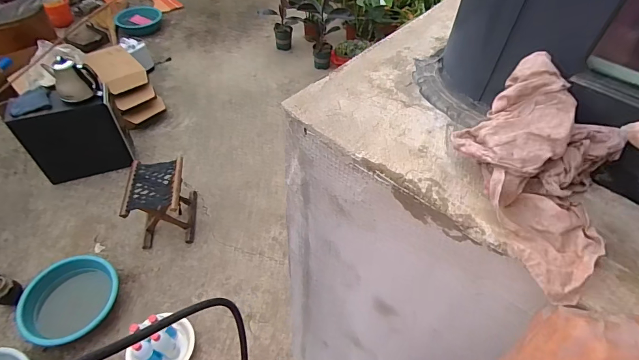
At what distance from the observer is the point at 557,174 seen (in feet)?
0.94

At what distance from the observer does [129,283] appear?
1.50 metres

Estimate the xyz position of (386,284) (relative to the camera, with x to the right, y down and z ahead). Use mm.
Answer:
(80, 123, 435)

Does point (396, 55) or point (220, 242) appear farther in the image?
point (220, 242)

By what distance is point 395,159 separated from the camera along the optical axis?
335 millimetres

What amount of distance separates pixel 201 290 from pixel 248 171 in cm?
65.3

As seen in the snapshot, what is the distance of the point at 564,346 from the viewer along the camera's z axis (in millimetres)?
228

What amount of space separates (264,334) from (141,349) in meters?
0.43

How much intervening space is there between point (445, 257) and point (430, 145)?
0.10 m

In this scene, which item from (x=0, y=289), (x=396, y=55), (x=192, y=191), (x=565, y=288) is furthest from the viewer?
(x=192, y=191)

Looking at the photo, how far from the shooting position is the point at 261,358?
4.509ft

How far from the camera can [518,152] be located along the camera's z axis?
279 mm

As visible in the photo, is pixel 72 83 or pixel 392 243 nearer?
pixel 392 243

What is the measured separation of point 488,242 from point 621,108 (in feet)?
0.50

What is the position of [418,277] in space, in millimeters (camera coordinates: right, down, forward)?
(102, 100, 380)

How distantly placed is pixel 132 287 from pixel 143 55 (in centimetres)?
144.4

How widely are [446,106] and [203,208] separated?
1.57 meters

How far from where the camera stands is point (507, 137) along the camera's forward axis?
0.28 metres

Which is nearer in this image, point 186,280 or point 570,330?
point 570,330

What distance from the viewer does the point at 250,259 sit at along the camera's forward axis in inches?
63.14

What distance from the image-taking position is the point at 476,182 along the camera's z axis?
0.32 metres

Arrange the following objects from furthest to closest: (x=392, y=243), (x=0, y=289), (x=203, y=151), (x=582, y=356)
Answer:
(x=203, y=151), (x=0, y=289), (x=392, y=243), (x=582, y=356)

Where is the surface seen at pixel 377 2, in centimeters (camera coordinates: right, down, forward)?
(37.1, -113.7, 237.0)
